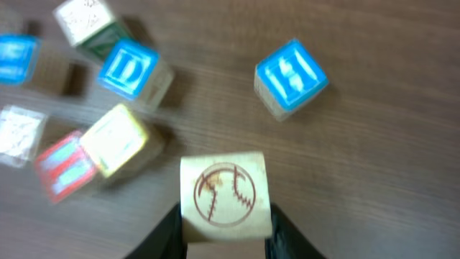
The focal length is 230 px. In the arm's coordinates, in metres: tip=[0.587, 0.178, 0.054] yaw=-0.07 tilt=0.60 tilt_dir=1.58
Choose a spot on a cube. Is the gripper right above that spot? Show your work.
Cube: at (291, 80)
Spot straight below the gripper: (227, 214)
Error right in the image ≈ 0.034 m
Error up in the image ≈ 0.069 m
Image right, in the arm's axes = (cos(yaw), sin(yaw)) = (cos(-0.07), sin(-0.07)) = (0.998, -0.070)
Image up, in the arm's axes = (-sin(yaw), cos(yaw)) = (0.070, 0.998)
Move = error right × image right + error up × image up = 0.034 × (0.998, -0.070) + 0.069 × (0.070, 0.998) = (0.039, 0.066) m
Goal = tip + move = (0.587, 0.178) + (0.039, 0.066) = (0.626, 0.244) m
Length of the move = √(0.039² + 0.066²) = 0.077 m
Lined up (within 0.02 m)? 0.077 ≥ 0.02, so no
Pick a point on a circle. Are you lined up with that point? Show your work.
Circle: at (228, 171)
Spot straight below the gripper: (227, 214)
Error right in the image ≈ 0.001 m
Error up in the image ≈ 0.018 m
Image right, in the arm's axes = (cos(yaw), sin(yaw)) = (cos(-0.07), sin(-0.07)) = (0.998, -0.070)
Image up, in the arm's axes = (-sin(yaw), cos(yaw)) = (0.070, 0.998)
Move = error right × image right + error up × image up = 0.001 × (0.998, -0.070) + 0.018 × (0.070, 0.998) = (0.002, 0.018) m
Goal = tip + move = (0.587, 0.178) + (0.002, 0.018) = (0.589, 0.196) m
Length of the move = √(0.002² + 0.018²) = 0.018 m
Lined up (within 0.02 m)? 0.018 < 0.02, so yes
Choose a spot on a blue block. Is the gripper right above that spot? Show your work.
Blue block: at (130, 64)
Spot straight below the gripper: (227, 214)
Error right in the image ≈ -0.061 m
Error up in the image ≈ 0.080 m
Image right, in the arm's axes = (cos(yaw), sin(yaw)) = (cos(-0.07), sin(-0.07)) = (0.998, -0.070)
Image up, in the arm's axes = (-sin(yaw), cos(yaw)) = (0.070, 0.998)
Move = error right × image right + error up × image up = -0.061 × (0.998, -0.070) + 0.080 × (0.070, 0.998) = (-0.055, 0.084) m
Goal = tip + move = (0.587, 0.178) + (-0.055, 0.084) = (0.532, 0.262) m
Length of the move = √((-0.055)² + 0.084²) = 0.100 m
Lined up (within 0.02 m)? 0.100 ≥ 0.02, so no
